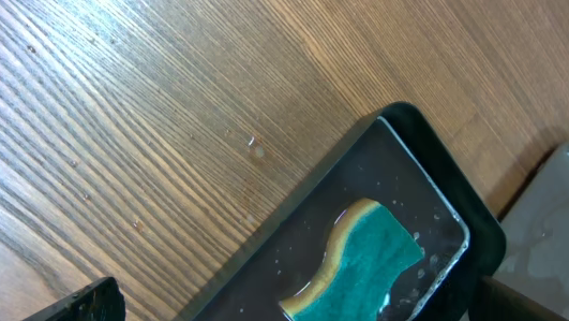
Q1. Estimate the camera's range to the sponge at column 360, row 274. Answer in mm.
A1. 262 millimetres.

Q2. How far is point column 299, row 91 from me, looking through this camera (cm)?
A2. 27.4 centimetres.

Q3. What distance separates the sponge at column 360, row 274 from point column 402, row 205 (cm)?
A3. 7.9 centimetres.

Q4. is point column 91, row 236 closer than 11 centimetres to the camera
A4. No.

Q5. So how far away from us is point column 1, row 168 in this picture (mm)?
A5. 215 millimetres.

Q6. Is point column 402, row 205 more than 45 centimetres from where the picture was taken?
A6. No.

